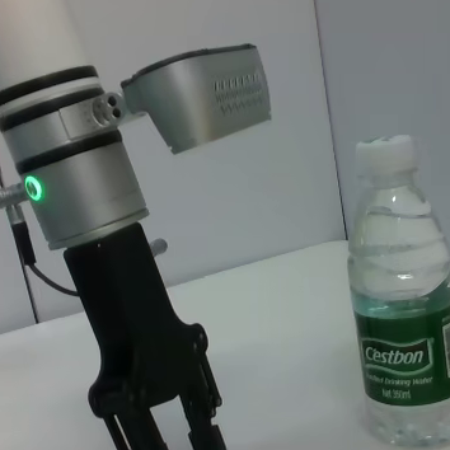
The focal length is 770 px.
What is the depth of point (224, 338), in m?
0.70
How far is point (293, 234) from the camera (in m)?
0.97
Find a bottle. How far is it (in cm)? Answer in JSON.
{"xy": [398, 263], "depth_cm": 42.4}
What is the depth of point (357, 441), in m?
0.47
